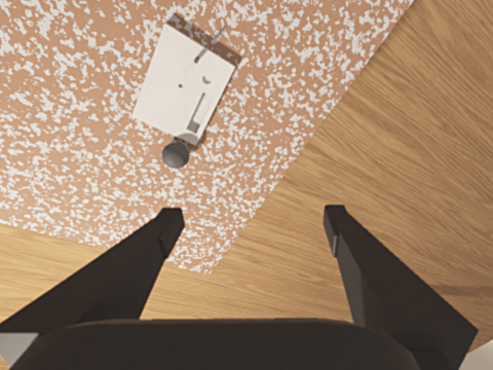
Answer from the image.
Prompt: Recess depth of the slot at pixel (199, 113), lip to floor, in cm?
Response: approximately 1 centimetre

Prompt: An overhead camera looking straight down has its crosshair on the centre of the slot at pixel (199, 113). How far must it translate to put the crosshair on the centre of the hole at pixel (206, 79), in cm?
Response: approximately 5 centimetres

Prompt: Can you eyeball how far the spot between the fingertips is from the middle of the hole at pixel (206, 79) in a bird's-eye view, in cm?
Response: approximately 4 centimetres

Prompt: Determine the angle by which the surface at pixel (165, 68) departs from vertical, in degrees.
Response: approximately 90°

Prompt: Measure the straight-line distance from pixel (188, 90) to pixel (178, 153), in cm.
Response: approximately 10 centimetres

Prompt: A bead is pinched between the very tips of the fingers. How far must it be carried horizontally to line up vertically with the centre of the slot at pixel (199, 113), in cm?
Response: approximately 8 centimetres

